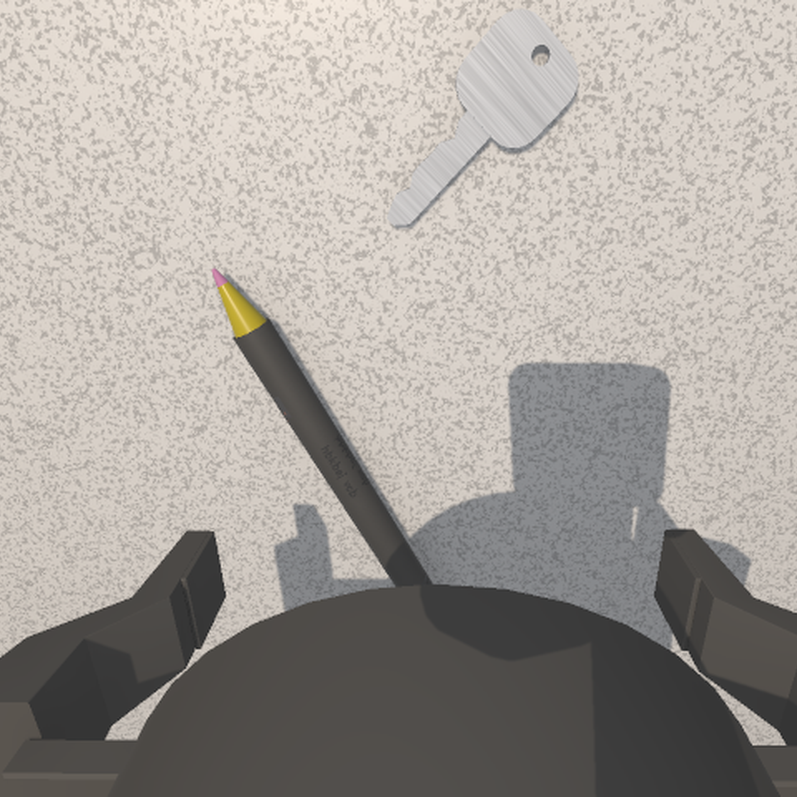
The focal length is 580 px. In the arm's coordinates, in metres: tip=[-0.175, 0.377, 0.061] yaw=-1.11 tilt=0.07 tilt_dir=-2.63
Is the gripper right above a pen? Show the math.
Pen: pixel (319, 435)
Spot straight below the gripper: (435, 450)
Error right in the picture ≈ -0.031 m
Error up in the picture ≈ 0.011 m
Picture right, in the arm's axes = (cos(yaw), sin(yaw)) = (cos(-1.11), sin(-1.11)) = (0.445, -0.896)
Picture up, in the arm's axes = (-sin(yaw), cos(yaw)) = (0.896, 0.445)
Move = error right * picture right + error up * picture up = -0.031 * (0.445, -0.896) + 0.011 * (0.896, 0.445) = (-0.004, 0.033) m
Goal = tip + move = (-0.175, 0.377) + (-0.004, 0.033) = (-0.179, 0.410) m
Length of the move = sqrt((-0.004)^2 + 0.033^2) = 0.033 m
Lined up (within 0.02 m)? 0.033 >= 0.02, so no
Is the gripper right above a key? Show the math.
Key: pixel (495, 103)
Spot straight below the gripper: (435, 450)
Error right in the picture ≈ 0.015 m
Error up in the picture ≈ 0.092 m
Picture right, in the arm's axes = (cos(yaw), sin(yaw)) = (cos(-1.11), sin(-1.11)) = (0.445, -0.896)
Picture up, in the arm's axes = (-sin(yaw), cos(yaw)) = (0.896, 0.445)
Move = error right * picture right + error up * picture up = 0.015 * (0.445, -0.896) + 0.092 * (0.896, 0.445) = (0.089, 0.027) m
Goal = tip + move = (-0.175, 0.377) + (0.089, 0.027) = (-0.086, 0.404) m
Length of the move = sqrt(0.089^2 + 0.027^2) = 0.093 m
Lined up (within 0.02 m)? 0.093 >= 0.02, so no
